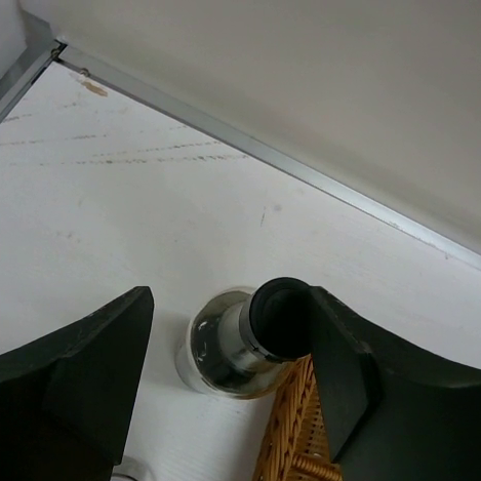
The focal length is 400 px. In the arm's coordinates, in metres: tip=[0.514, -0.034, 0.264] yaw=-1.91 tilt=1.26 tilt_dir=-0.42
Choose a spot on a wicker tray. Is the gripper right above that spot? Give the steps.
Wicker tray: at (293, 464)
Going straight down, the gripper lands at: (172, 361)
Gap right in the picture ~ 0.095 m
Gap up in the picture ~ -0.083 m
Picture right, in the arm's axes = (cos(yaw), sin(yaw)) = (cos(-1.91), sin(-1.91)) = (-0.333, -0.943)
Picture up, in the arm's axes = (-sin(yaw), cos(yaw)) = (0.943, -0.333)
Move = gap right * picture right + gap up * picture up = 0.095 * (-0.333, -0.943) + (-0.083) * (0.943, -0.333) = (-0.110, -0.062) m
Goal = tip + move = (0.514, -0.034) + (-0.110, -0.062) = (0.404, -0.096) m
Distance to move = sqrt((-0.110)**2 + (-0.062)**2) = 0.126 m
Lined up (within 0.02 m)? 0.126 >= 0.02, so no
